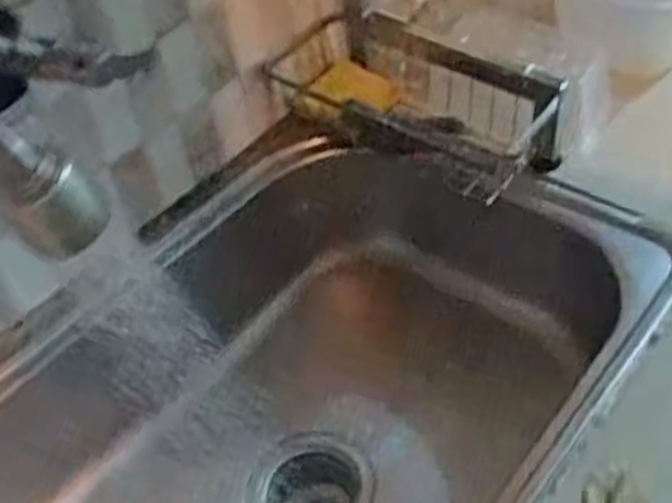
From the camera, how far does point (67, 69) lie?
0.568 meters

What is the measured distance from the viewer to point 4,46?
53.9 cm

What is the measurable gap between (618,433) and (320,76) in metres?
0.426

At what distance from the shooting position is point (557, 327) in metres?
0.810

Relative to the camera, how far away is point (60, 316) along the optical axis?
2.314ft

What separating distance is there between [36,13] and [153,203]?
7.92 inches

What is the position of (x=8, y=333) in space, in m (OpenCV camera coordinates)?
(-0.242, 0.060, 0.687)

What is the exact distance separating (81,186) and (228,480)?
1.178 feet

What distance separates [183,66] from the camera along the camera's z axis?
72.1 cm

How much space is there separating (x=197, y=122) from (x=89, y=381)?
23.1cm

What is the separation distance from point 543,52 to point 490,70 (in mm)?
63

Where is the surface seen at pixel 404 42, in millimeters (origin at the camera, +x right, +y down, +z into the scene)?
(63, -191, 801)

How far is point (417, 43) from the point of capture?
78.9cm

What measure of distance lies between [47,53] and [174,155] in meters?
0.194

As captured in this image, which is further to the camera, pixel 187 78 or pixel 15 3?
pixel 187 78

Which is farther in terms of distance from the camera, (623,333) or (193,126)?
(193,126)

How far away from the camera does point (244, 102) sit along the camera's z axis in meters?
0.789

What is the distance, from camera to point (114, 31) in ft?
2.136

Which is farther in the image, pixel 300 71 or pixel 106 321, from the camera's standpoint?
pixel 300 71

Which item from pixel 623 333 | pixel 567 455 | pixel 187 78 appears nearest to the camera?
pixel 567 455

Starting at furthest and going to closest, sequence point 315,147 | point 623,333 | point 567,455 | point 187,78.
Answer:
point 315,147
point 187,78
point 623,333
point 567,455

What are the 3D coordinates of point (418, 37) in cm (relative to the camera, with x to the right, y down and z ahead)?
(7.4, -19.1, 78.0)

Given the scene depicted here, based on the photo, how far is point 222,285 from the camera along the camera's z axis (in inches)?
37.53
